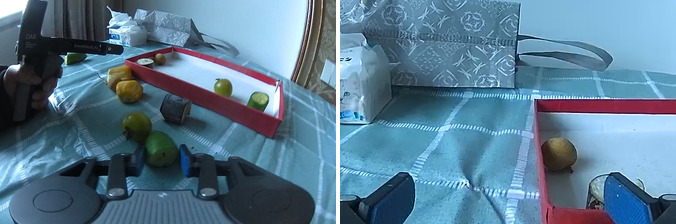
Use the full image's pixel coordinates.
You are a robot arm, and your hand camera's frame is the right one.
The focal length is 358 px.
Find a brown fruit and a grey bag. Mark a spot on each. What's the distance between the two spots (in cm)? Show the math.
Brown fruit: pixel (558, 153), depth ≈ 28.0 cm
Grey bag: pixel (443, 40), depth ≈ 47.9 cm
Offset across the image ≈ 17.7 cm
Depth offset = 47.9 - 28.0 = 19.9 cm
Straight-line distance = √(offset across the image² + depth offset²) = √(17.7² + 19.9²) = 26.6 cm
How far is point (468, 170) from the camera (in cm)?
29.2
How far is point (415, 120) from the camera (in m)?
0.392
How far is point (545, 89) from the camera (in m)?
0.495
